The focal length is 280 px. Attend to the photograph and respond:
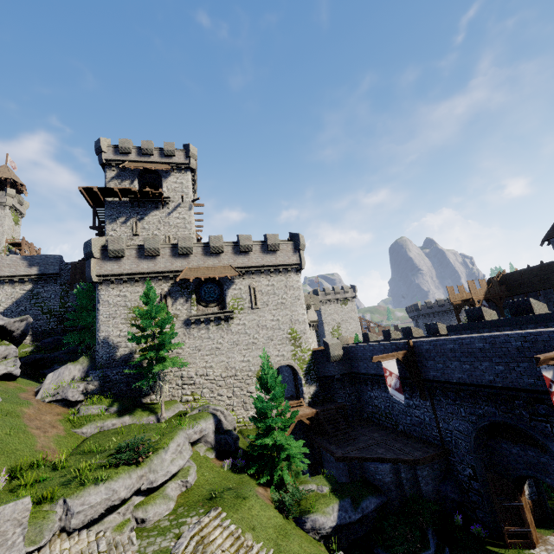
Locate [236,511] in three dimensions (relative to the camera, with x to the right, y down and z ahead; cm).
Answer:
(-197, 1145, 1355)

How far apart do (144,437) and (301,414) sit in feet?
43.9

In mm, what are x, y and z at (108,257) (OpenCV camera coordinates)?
(-15385, -1780, 25312)

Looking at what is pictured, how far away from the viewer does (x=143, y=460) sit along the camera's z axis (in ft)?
47.1

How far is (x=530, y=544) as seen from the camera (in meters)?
14.4

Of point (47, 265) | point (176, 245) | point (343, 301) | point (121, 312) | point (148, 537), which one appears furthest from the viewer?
point (343, 301)

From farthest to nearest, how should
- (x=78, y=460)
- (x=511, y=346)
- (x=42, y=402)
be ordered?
(x=42, y=402), (x=78, y=460), (x=511, y=346)

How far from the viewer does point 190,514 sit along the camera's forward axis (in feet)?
43.8

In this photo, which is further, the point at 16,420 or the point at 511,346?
the point at 16,420

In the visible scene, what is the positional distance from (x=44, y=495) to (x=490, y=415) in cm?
2165

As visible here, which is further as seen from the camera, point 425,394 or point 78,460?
point 425,394

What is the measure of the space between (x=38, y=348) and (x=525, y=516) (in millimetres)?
43964

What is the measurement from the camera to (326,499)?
1549 centimetres

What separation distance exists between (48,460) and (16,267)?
1187 inches

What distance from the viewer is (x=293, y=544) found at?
12875 mm

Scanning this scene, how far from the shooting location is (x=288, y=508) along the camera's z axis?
15.0m

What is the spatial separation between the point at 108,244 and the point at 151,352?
38.2ft

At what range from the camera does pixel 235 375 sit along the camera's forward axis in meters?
25.8

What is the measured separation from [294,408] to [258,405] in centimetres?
949

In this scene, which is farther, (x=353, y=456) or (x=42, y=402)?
(x=42, y=402)

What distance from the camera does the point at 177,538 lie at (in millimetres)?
11891

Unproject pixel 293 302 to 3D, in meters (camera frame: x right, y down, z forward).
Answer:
(1.70, 2.71, 29.42)

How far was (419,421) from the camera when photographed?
66.5 feet
